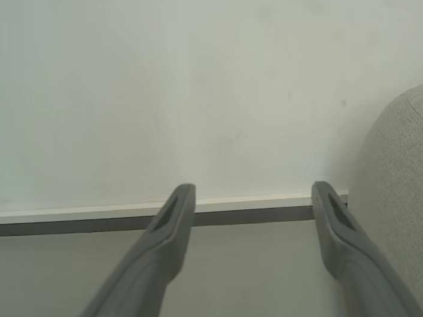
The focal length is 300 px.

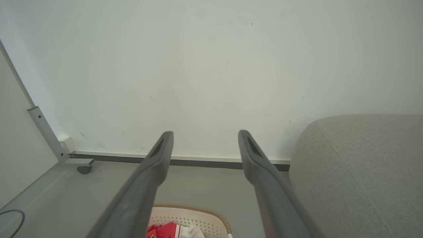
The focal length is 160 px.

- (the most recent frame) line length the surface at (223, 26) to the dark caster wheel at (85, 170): 93.1 centimetres
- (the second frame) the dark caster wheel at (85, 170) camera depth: 80.8 centimetres
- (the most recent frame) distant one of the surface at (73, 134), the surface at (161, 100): The surface at (73, 134)
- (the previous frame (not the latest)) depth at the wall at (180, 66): 44.2 centimetres
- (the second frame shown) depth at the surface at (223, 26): 51.0 centimetres
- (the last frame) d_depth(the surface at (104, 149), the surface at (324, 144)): 46.5 centimetres
